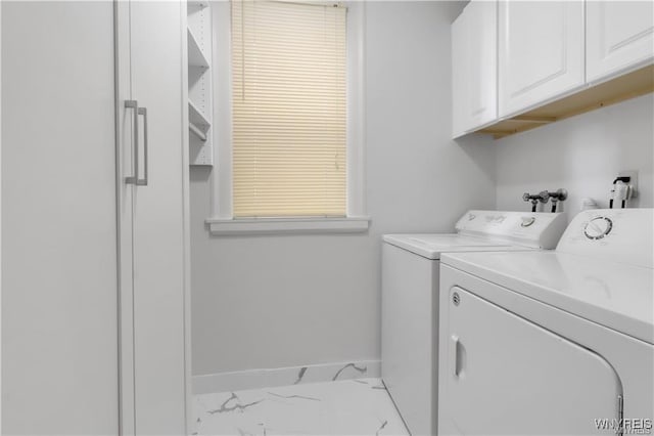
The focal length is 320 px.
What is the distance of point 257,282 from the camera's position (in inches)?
73.8

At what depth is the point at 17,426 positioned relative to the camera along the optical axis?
405 millimetres

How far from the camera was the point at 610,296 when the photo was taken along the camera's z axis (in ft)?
2.07

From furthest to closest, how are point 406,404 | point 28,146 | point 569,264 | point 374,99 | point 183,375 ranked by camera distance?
1. point 374,99
2. point 406,404
3. point 183,375
4. point 569,264
5. point 28,146

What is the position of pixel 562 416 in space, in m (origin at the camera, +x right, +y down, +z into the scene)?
(0.47, 0.39, 0.64)

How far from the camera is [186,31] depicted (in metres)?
1.24

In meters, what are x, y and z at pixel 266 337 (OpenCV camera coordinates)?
(-0.36, 0.70, 1.89)

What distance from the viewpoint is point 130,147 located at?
2.53 ft

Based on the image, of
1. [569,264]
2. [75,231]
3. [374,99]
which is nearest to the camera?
[75,231]

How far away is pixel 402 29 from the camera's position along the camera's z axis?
1940mm

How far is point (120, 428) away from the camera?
0.74 meters

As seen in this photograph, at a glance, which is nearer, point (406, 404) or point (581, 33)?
point (581, 33)

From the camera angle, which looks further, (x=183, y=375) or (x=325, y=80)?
(x=325, y=80)

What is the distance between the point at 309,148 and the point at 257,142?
0.31m

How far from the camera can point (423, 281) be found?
1.30m

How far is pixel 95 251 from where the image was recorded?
0.61m

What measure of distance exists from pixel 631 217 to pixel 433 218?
3.33 ft

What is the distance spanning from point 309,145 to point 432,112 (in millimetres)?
788

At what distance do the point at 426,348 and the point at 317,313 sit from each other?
0.80 metres

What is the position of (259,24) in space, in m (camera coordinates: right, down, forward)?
(-0.39, -1.11, 1.86)

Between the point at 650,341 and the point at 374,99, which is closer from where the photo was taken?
the point at 650,341

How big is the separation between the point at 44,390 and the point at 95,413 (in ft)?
0.69

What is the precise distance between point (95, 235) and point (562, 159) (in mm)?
1789
